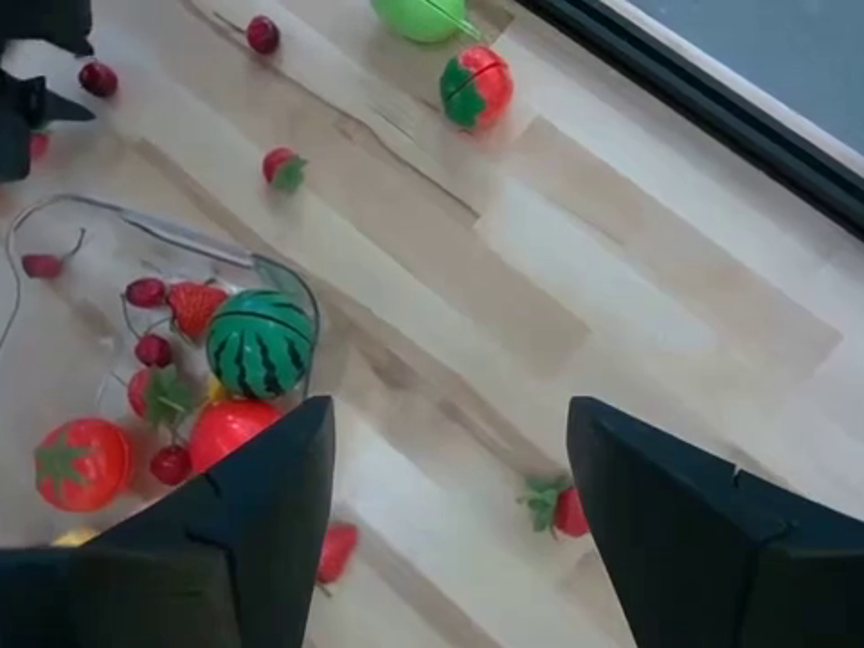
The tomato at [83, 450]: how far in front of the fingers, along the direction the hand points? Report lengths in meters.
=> around 0.184 m
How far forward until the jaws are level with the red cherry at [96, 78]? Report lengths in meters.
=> around 0.333 m
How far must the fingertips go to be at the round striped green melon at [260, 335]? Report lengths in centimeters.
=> around 22.2 cm
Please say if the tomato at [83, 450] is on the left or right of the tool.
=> left
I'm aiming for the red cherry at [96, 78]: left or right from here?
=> left
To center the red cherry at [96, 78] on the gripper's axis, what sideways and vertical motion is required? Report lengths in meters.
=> left: 0.226 m / up: 0.071 m
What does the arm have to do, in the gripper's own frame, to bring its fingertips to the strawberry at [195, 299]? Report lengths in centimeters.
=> left: 14.2 cm / down: 5.7 cm / forward: 24.2 cm
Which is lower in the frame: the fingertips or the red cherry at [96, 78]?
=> the fingertips
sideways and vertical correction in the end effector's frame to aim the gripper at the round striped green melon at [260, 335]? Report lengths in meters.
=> left: 0.091 m / down: 0.061 m
